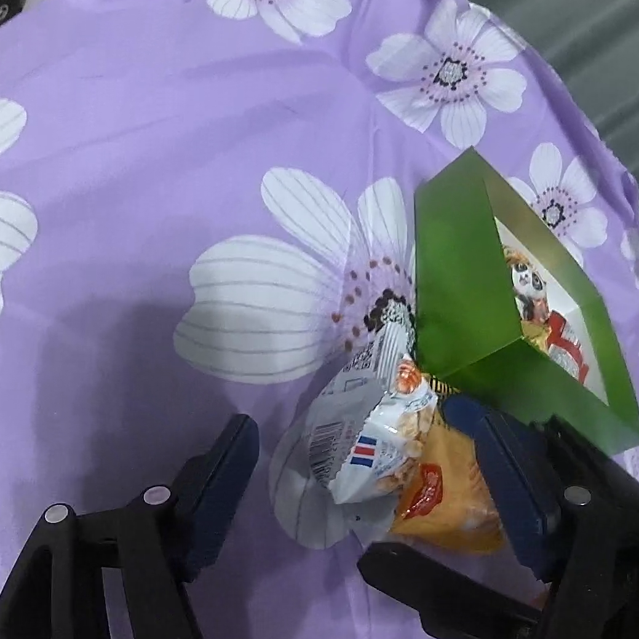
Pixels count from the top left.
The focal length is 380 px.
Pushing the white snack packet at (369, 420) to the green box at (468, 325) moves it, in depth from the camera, farther
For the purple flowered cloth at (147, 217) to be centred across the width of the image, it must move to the right.
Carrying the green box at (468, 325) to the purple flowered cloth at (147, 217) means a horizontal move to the left in the frame.
